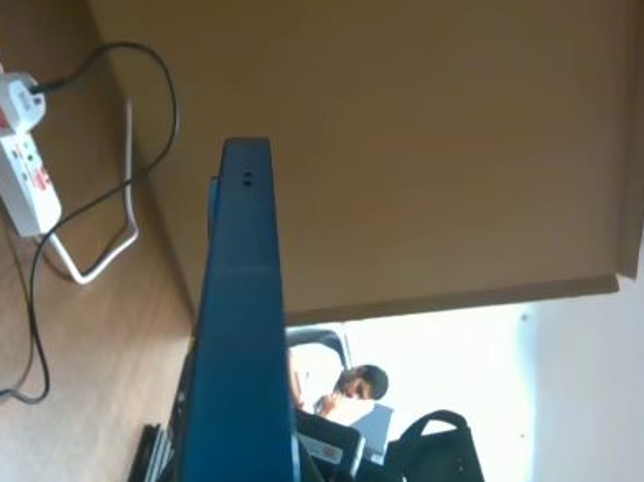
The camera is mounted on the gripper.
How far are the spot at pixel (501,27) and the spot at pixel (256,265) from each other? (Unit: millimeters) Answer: About 813 mm.
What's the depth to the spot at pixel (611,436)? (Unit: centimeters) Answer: Looks like 351.9 cm.
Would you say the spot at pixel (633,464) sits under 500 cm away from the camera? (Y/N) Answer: Y.
